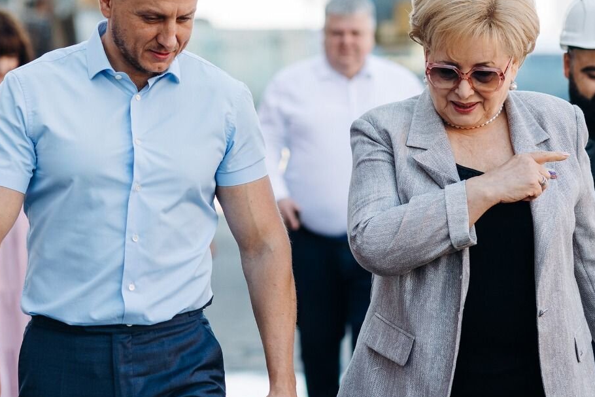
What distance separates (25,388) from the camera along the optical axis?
3136 mm

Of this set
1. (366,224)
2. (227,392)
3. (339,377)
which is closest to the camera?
(366,224)

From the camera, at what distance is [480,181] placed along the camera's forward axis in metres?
2.84

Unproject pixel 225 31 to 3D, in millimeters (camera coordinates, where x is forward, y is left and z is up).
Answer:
(51517, 2602, 6008)

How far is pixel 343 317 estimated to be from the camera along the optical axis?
6.56 m

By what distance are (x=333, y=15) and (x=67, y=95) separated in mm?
3739

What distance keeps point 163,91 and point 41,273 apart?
48 cm

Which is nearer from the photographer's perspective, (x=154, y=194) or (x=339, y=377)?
(x=154, y=194)

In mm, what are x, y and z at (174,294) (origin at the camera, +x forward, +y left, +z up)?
(3133, 269, -211)

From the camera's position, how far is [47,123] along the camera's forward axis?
3044 mm

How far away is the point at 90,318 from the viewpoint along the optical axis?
10.0ft

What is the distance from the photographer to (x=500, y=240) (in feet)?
9.69

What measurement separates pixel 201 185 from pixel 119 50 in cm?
34

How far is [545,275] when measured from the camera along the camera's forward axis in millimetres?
2915

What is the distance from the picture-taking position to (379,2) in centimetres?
3401

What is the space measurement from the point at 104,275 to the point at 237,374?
202 inches

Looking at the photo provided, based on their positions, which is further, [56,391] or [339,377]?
[339,377]

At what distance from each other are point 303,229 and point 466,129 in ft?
11.5

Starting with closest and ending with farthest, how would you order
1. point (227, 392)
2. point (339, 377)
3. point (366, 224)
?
point (366, 224)
point (339, 377)
point (227, 392)

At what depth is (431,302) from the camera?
2.95 m

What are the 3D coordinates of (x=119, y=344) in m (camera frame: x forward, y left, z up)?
(3.06, 0.38, -0.31)

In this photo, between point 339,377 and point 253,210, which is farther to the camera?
point 339,377

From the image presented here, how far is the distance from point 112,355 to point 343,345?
625 cm
